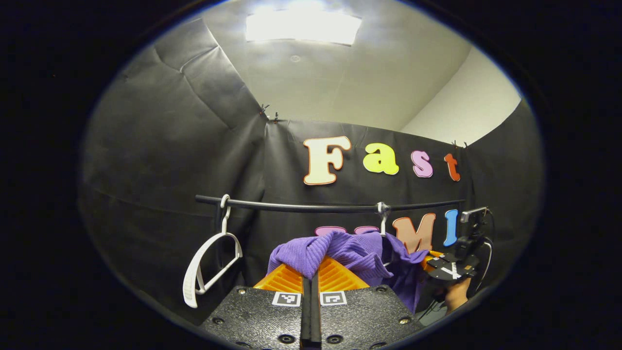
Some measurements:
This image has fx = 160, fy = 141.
[request] If I'm looking through this camera, how far away is the point at (213, 273)? Use cm. No need to be exact. Number only.
[reply] 34
[request] Determine the distance from the dark rail near (311, 207) to the white ceiling near (350, 82). Use cm. No need to be exact. Number only.
[reply] 212
[request] For this image, determine the depth of the white ceiling near (350, 82). Use cm. No need to be exact. Number only.
[reply] 169
